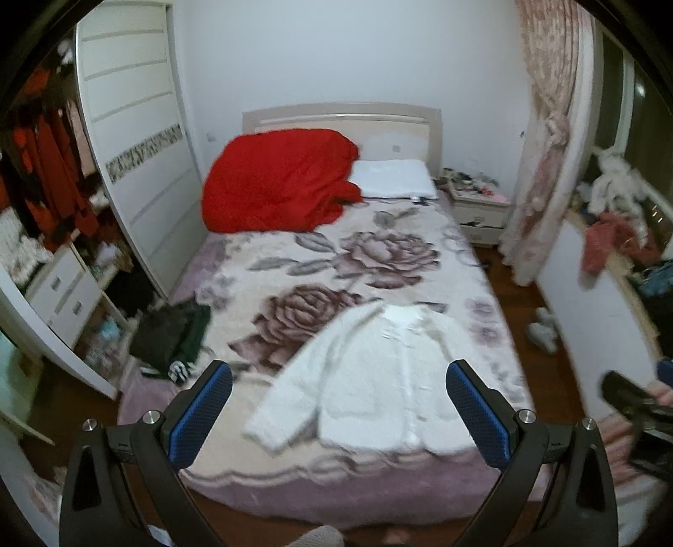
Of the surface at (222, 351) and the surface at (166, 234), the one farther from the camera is the surface at (166, 234).
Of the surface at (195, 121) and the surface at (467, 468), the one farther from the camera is the surface at (195, 121).
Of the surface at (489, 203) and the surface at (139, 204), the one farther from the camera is the surface at (489, 203).
